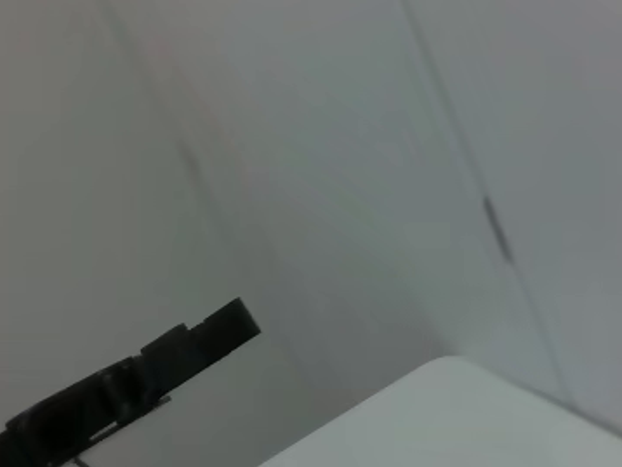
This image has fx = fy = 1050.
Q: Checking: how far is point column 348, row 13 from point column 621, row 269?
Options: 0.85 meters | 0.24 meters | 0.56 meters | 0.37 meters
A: 0.24 meters
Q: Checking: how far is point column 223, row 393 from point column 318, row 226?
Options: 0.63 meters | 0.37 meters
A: 0.37 meters
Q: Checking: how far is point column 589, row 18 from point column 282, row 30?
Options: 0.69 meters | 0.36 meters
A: 0.36 meters
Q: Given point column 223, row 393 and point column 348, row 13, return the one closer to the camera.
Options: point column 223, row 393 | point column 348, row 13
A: point column 348, row 13
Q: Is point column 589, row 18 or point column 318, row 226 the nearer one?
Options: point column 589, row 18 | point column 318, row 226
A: point column 589, row 18
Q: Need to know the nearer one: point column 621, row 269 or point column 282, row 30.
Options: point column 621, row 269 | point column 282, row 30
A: point column 621, row 269
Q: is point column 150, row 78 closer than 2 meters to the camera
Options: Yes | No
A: Yes
